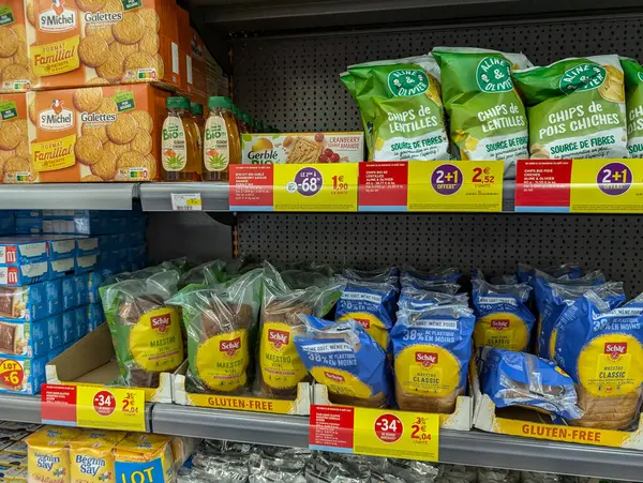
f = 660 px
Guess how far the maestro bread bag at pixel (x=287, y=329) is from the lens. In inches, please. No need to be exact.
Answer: Around 40 inches.
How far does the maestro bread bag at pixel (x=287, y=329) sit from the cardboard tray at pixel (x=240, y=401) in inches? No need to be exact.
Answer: Around 5 inches.
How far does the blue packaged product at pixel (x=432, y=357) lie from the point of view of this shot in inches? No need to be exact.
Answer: Around 38 inches.
